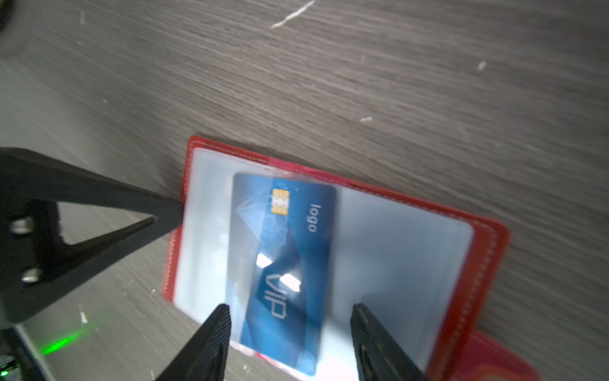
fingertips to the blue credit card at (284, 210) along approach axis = 0.9 in
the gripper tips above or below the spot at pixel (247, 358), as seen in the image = above
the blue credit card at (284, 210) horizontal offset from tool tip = 0.3 in to the left
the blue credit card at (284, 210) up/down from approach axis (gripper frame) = 1.4 in up
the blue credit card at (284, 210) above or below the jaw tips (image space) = above
